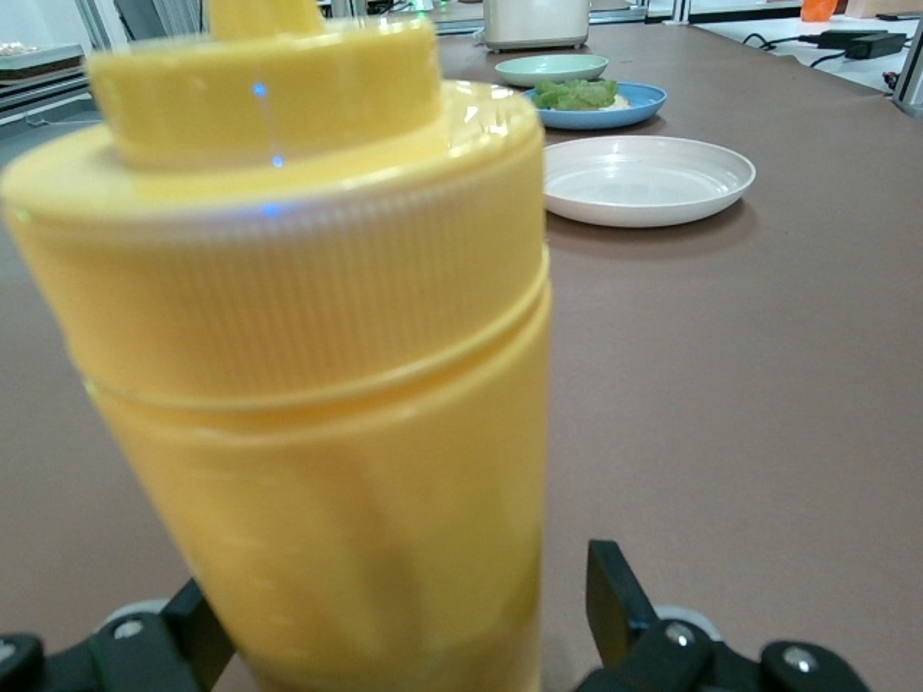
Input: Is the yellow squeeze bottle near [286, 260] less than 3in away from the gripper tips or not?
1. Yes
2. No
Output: 2
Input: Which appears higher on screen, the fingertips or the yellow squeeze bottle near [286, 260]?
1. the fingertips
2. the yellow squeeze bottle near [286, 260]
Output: 2
